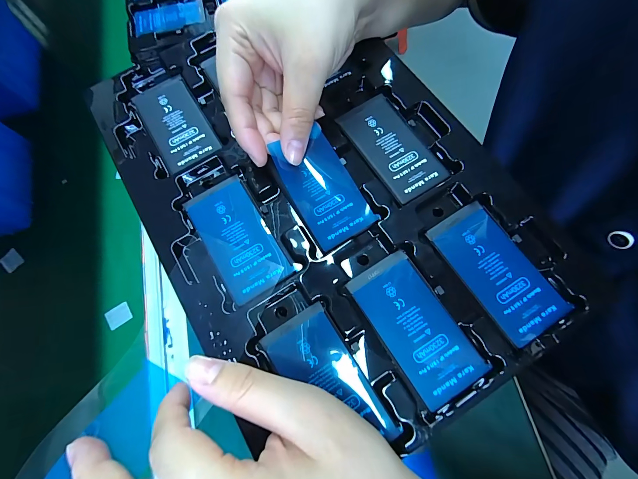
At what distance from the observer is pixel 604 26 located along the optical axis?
16.7 centimetres

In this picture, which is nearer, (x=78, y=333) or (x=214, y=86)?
(x=214, y=86)

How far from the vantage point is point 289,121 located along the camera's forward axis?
0.591 ft

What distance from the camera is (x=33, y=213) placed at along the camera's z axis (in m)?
0.348

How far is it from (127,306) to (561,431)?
51.7 cm

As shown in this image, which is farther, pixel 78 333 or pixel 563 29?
pixel 78 333

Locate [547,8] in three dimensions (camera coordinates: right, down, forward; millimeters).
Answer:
(146, -147, 189)

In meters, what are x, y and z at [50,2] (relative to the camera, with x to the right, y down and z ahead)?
(-0.590, -0.520, 0.651)

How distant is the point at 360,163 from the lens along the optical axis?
0.212m

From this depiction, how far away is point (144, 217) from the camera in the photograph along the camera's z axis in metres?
0.205

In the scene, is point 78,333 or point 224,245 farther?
point 78,333

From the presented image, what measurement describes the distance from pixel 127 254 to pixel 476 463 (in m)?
0.399

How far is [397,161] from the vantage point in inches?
8.38

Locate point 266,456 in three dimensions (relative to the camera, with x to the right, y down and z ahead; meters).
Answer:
(-0.021, 0.085, 0.117)

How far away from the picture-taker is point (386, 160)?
8.41 inches

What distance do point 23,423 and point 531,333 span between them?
1.406 ft

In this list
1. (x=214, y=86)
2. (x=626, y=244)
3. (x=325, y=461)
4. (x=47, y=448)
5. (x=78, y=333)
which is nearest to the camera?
(x=325, y=461)

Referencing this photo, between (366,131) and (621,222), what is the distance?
167 mm

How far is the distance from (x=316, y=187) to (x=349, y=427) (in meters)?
0.144

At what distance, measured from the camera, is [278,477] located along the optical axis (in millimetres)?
108

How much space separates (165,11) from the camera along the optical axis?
364 mm

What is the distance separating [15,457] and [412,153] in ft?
1.402

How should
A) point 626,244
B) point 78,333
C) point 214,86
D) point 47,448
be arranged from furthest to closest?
1. point 78,333
2. point 214,86
3. point 626,244
4. point 47,448
